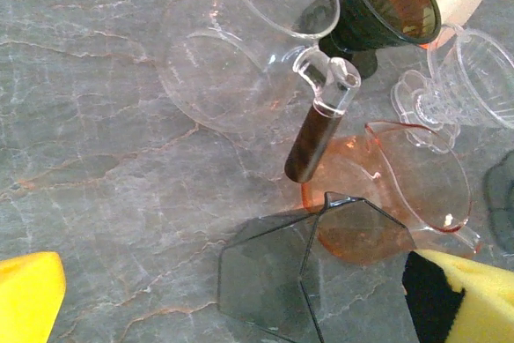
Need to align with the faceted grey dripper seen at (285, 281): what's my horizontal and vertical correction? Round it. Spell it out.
Right three centimetres; down six centimetres.
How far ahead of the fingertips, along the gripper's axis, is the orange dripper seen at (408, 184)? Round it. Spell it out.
Thirteen centimetres.
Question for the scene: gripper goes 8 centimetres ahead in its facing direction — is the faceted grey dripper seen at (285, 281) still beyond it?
No.
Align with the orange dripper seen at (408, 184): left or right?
Right.
